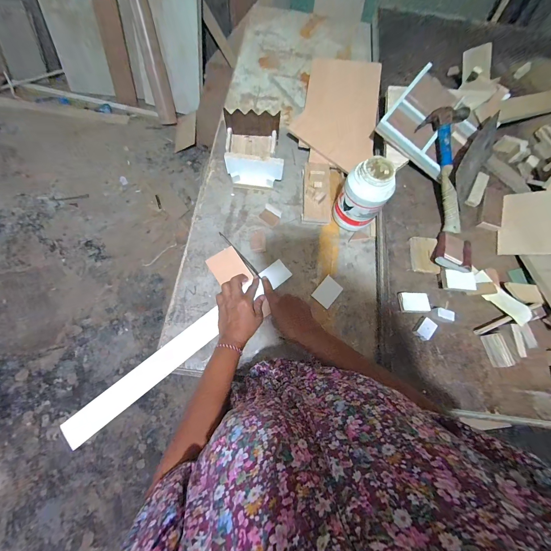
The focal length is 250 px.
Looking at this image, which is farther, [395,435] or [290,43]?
[290,43]

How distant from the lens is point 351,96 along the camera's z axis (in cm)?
70.6

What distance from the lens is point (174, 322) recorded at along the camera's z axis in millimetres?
516

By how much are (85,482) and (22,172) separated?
189.2 cm

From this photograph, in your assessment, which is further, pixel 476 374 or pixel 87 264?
pixel 87 264

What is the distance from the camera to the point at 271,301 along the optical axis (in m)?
0.445

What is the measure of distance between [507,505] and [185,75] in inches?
93.72

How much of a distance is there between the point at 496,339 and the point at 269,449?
0.478 m

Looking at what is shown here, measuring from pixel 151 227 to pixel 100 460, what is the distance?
1212 millimetres

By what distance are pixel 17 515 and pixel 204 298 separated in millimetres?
1465

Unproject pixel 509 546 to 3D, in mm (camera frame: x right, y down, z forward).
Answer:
(136, 157, 147)

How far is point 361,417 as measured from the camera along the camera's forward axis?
0.817 ft

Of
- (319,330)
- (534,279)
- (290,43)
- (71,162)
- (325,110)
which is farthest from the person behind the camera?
(71,162)

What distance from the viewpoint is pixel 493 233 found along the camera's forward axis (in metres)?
0.576

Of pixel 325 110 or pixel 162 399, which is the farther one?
pixel 162 399

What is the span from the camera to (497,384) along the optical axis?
0.463m

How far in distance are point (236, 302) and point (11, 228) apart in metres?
1.899

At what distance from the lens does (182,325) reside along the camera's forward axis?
513 mm

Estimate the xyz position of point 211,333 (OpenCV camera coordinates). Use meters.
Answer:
(-0.125, 0.114, 0.499)

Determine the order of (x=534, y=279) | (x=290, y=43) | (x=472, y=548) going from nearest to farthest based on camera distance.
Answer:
(x=472, y=548)
(x=534, y=279)
(x=290, y=43)

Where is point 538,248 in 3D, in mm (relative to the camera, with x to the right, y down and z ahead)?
(565, -59, 545)

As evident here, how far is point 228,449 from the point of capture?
0.781 ft

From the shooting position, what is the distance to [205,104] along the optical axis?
185.0 centimetres
